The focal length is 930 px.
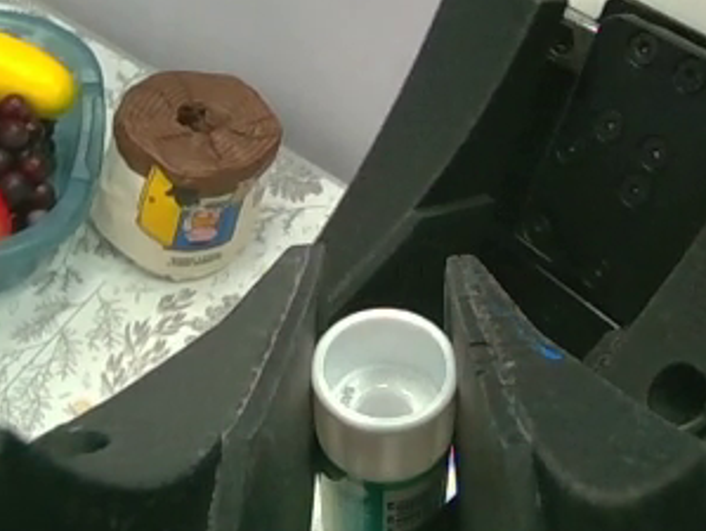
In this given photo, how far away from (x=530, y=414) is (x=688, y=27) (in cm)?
10.9

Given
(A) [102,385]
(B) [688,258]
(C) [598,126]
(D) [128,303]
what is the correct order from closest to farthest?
(B) [688,258]
(C) [598,126]
(A) [102,385]
(D) [128,303]

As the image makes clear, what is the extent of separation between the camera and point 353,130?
0.806m

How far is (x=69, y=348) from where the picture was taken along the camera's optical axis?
2.135ft

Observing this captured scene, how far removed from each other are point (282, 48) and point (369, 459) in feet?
2.326

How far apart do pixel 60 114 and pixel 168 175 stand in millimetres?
134

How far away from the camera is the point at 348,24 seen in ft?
2.430

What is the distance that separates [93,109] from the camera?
0.685 meters

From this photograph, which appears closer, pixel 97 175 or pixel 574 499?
pixel 574 499

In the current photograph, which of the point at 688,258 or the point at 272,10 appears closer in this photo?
the point at 688,258

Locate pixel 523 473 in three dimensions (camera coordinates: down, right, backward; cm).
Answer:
(1.5, 1.2, -6.9)

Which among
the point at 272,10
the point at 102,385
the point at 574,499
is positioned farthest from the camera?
the point at 272,10

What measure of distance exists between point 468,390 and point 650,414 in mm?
27

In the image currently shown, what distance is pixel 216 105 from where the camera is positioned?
0.669 meters

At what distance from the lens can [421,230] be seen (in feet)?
0.546

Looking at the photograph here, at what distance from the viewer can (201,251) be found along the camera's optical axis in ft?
2.235

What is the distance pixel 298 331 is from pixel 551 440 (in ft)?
0.133

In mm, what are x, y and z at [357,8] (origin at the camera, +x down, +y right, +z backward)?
(-206, 4, -727)

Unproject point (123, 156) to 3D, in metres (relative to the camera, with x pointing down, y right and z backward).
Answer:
(-0.074, -0.155, -0.632)

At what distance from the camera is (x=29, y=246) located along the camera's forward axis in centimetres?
59.3

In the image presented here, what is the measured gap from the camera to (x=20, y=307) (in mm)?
660

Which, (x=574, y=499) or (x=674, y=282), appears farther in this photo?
(x=674, y=282)

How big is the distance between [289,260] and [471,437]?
44 mm
